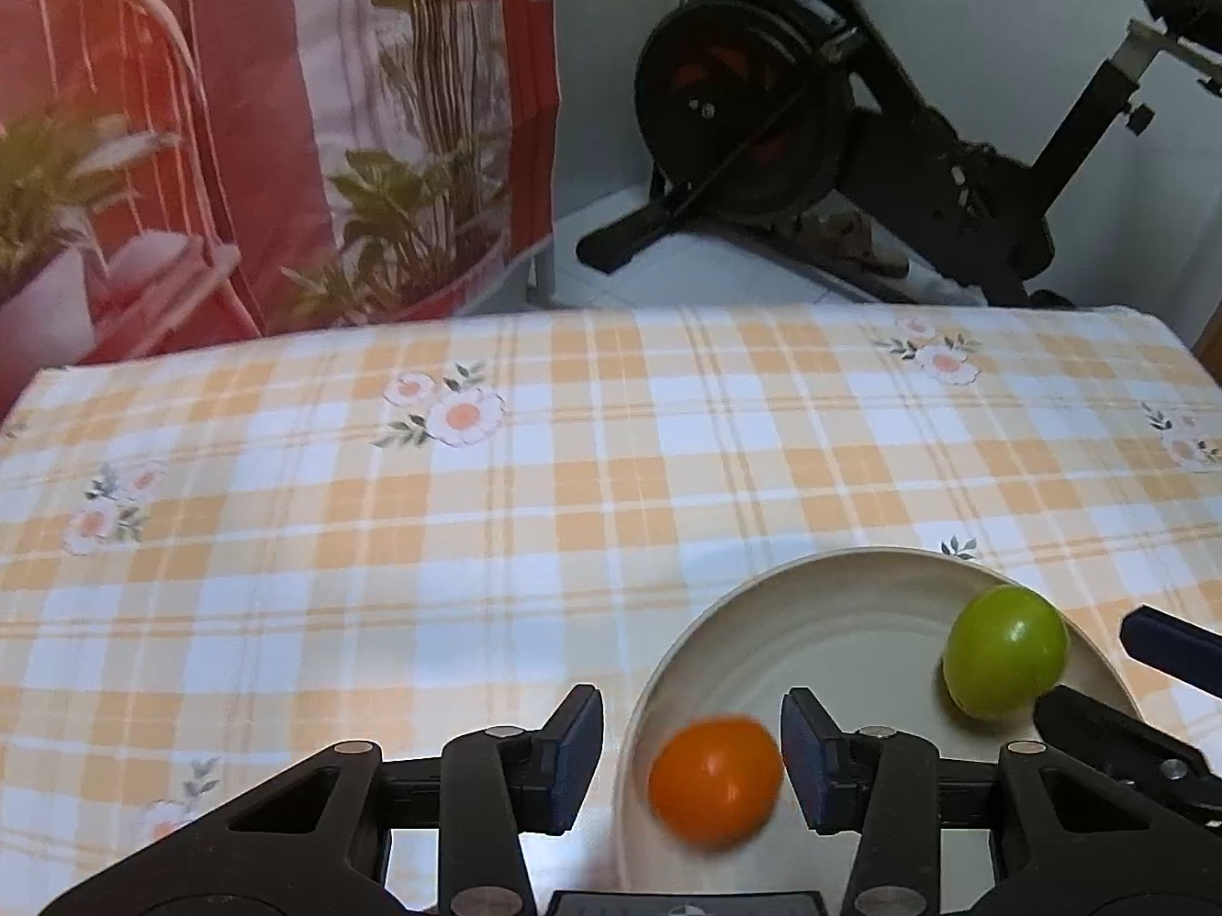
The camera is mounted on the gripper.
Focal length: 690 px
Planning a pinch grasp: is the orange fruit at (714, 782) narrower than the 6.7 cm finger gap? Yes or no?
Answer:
yes
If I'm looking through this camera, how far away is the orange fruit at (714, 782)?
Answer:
around 18.7 cm
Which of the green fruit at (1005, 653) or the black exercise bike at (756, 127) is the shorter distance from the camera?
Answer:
the green fruit
